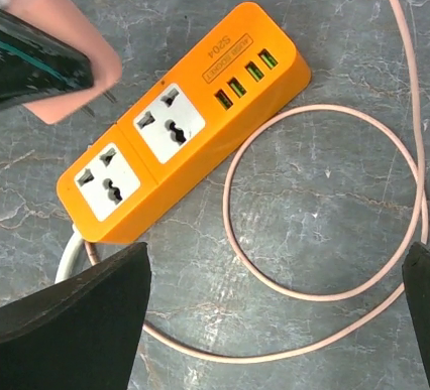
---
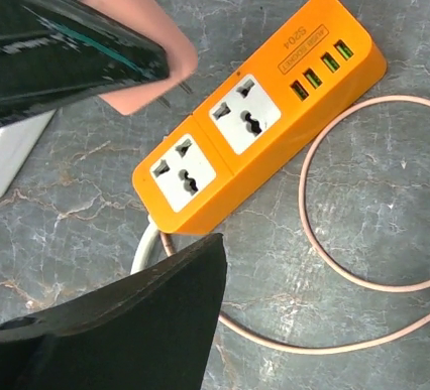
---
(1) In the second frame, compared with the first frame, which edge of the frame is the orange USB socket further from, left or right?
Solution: Left
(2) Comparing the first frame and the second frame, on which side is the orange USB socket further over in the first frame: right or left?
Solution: Left
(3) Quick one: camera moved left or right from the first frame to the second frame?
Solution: Left
